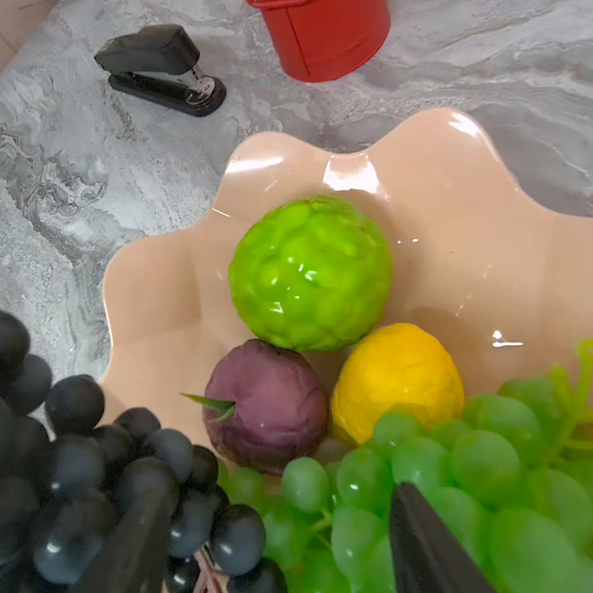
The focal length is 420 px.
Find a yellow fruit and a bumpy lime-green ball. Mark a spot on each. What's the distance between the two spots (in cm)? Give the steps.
Yellow fruit: pixel (397, 373), depth ≈ 15.9 cm
Bumpy lime-green ball: pixel (310, 269), depth ≈ 16.3 cm
Offset in the image plane ≈ 5.0 cm
Depth offset = 16.3 − 15.9 = 0.4 cm
Distance = √(offset in the image plane² + depth offset²) = √(5.0² + 0.4²) = 5.0 cm
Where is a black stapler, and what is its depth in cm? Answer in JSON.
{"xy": [151, 59], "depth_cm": 33.7}
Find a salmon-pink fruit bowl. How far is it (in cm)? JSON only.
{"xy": [518, 280], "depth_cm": 17.8}
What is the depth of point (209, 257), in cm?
23.5
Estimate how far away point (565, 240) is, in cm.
16.1
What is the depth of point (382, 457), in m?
0.14
